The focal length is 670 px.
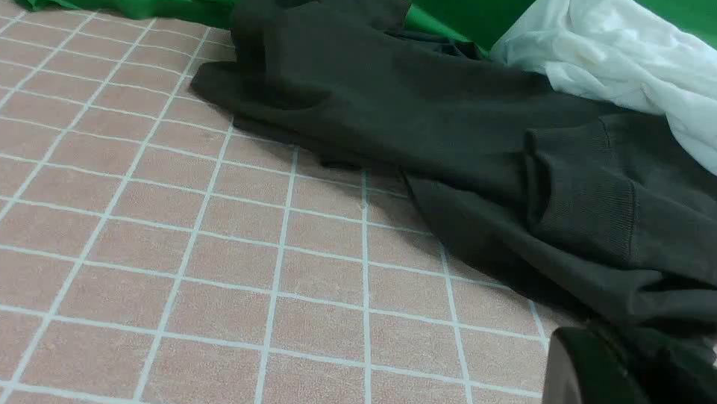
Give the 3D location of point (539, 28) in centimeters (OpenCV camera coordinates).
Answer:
(15.2, -14.6, 57.2)

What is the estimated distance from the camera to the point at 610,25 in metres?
0.538

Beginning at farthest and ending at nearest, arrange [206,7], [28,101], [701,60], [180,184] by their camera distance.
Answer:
[206,7] > [701,60] > [28,101] > [180,184]

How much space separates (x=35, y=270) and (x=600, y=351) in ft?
0.922

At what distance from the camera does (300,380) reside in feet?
0.964

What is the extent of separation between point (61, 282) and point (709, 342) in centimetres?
34.1

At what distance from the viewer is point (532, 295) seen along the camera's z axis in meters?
0.384

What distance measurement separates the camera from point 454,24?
631 mm

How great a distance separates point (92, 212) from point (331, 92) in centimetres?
17.0

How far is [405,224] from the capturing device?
41.9 centimetres

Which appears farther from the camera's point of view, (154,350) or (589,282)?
(589,282)

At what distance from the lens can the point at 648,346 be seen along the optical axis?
0.350ft

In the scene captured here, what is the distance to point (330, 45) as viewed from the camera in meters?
0.484

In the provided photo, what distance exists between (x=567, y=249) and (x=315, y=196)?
0.501 feet

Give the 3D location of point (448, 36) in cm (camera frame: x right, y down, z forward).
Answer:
(8.3, -15.4, 63.0)

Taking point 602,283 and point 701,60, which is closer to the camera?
point 602,283

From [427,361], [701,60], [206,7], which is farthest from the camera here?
[206,7]

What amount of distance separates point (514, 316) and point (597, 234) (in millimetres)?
67

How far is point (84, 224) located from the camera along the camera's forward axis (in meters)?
0.349

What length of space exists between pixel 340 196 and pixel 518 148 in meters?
0.115

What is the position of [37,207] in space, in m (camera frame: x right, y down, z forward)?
(-0.167, 0.003, 0.351)

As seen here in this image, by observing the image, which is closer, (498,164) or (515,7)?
(498,164)

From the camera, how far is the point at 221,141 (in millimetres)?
452
